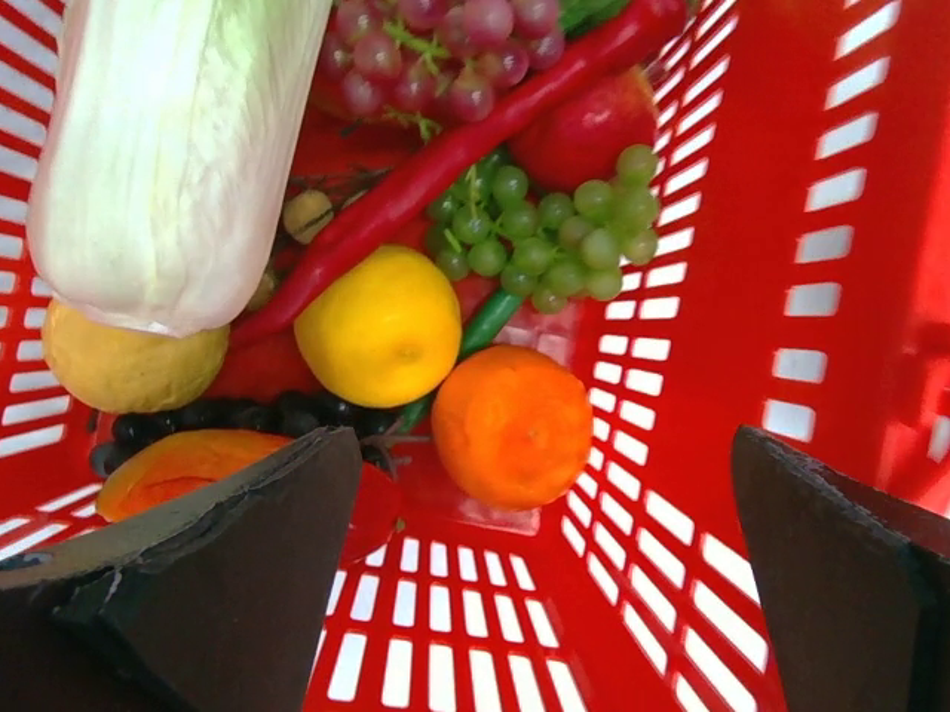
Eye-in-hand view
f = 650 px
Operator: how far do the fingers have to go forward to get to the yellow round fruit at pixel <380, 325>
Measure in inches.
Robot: 4.3
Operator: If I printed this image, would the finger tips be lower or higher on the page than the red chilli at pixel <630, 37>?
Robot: lower
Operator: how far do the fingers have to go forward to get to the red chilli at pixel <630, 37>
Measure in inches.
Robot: 7.6
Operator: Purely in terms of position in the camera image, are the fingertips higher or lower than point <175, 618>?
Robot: higher
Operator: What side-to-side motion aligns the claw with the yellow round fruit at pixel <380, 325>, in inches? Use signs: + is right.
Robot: -2.8
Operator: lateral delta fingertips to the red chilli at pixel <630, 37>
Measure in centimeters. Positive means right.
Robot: 3.4
